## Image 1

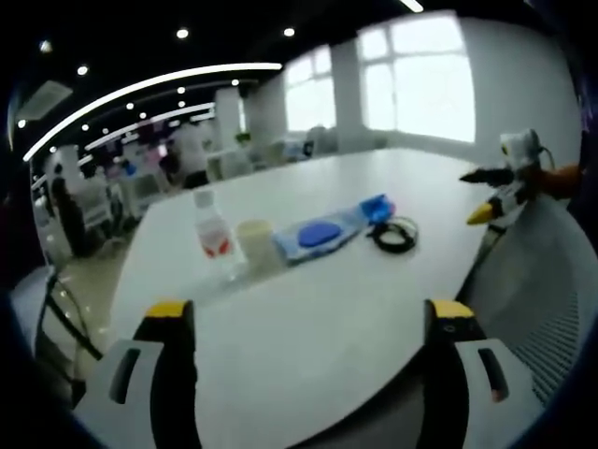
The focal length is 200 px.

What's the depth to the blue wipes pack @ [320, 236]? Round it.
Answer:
45 cm from the camera.
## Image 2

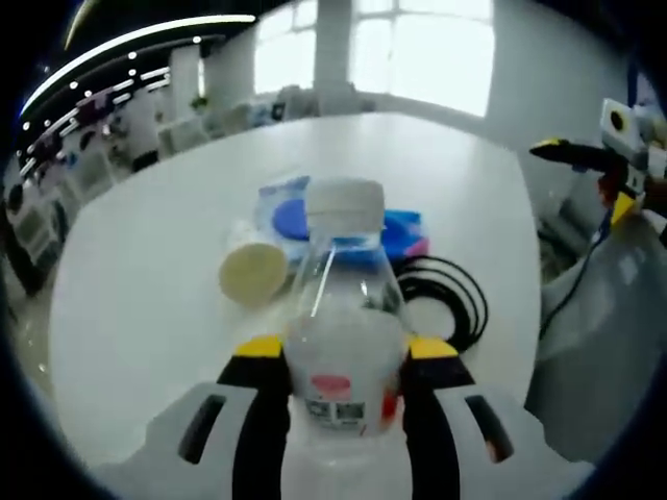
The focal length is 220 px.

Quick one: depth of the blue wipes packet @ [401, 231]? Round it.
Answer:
The camera is 27 cm from the blue wipes packet @ [401, 231].
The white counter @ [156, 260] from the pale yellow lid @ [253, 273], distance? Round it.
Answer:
I get 20 cm.
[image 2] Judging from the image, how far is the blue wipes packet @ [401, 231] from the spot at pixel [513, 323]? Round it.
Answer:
About 19 cm.
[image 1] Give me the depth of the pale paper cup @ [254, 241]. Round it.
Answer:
About 35 cm from the camera.
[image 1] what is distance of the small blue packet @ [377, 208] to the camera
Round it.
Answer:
54 cm, roughly.
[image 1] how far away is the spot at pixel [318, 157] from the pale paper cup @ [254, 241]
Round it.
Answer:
~229 cm
